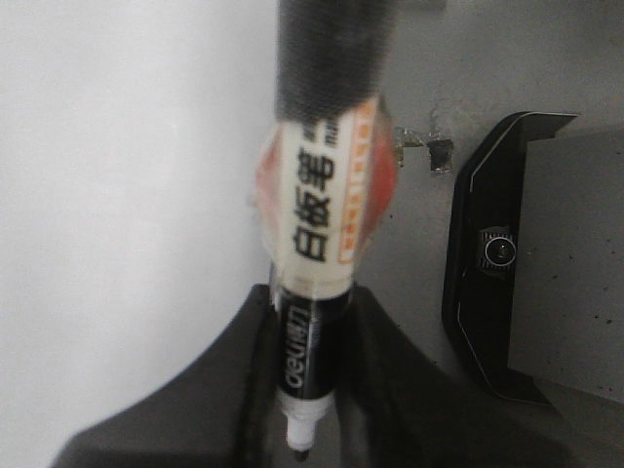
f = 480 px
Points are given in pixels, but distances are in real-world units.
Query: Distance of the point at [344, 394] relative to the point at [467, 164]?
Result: approx. 94.0 centimetres
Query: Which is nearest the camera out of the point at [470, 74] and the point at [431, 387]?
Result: the point at [431, 387]
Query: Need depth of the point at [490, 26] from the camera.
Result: approx. 101.0 centimetres
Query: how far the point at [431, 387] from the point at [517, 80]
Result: approx. 104.5 centimetres
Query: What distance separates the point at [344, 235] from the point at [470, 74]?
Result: approx. 101.6 centimetres
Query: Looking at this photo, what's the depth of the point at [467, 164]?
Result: approx. 98.2 centimetres
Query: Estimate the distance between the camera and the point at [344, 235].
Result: approx. 9.4 centimetres
